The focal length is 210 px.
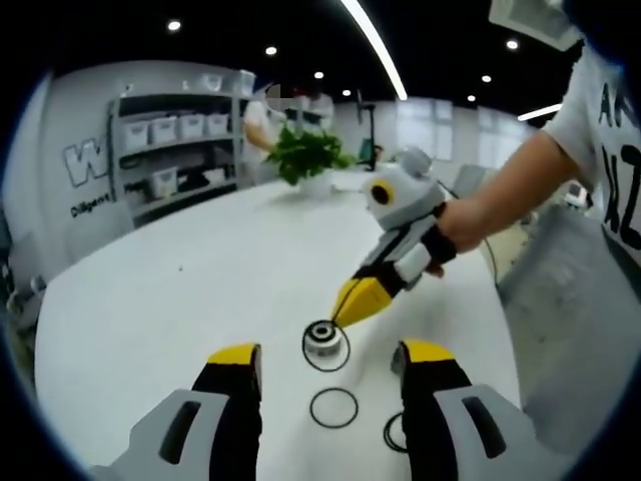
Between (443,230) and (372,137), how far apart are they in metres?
2.07

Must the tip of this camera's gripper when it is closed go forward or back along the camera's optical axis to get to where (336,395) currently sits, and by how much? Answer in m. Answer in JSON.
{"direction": "forward", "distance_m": 0.049}

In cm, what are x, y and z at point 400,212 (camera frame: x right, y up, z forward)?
(7.4, 3.5, 20.8)

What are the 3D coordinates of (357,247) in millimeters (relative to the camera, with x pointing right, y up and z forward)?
(63, 0, 449)

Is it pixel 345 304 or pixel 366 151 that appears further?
pixel 366 151

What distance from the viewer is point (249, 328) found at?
0.799 feet

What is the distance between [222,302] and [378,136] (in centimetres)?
527.5

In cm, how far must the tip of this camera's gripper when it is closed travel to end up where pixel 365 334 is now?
13.4

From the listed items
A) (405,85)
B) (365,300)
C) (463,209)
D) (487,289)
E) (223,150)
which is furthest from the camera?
(405,85)

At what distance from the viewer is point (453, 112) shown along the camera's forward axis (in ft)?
11.79

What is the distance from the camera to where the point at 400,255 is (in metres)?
0.17

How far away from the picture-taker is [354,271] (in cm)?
36.3

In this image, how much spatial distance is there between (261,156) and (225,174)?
1.41m

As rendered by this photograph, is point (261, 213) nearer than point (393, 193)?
No

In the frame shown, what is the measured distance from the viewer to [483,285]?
0.30m

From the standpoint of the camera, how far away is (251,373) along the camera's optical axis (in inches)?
3.01

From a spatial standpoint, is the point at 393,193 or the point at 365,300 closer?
the point at 365,300

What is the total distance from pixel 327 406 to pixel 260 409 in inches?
2.40

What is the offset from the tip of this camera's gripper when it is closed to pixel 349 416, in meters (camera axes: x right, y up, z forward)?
(0.015, -0.089, 0.027)

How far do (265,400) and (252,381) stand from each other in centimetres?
12.2

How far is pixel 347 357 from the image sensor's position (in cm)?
20.5

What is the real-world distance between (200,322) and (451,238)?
33.1 centimetres

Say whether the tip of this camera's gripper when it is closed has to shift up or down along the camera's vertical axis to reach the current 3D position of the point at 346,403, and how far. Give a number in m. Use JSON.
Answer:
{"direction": "down", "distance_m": 0.083}

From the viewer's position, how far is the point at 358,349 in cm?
21.5

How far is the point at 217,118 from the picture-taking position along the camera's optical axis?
1.77 metres

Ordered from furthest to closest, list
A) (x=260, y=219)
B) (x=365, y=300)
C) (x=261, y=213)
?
1. (x=261, y=213)
2. (x=260, y=219)
3. (x=365, y=300)

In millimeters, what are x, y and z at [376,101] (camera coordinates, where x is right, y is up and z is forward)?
(1201, 3586, 4286)
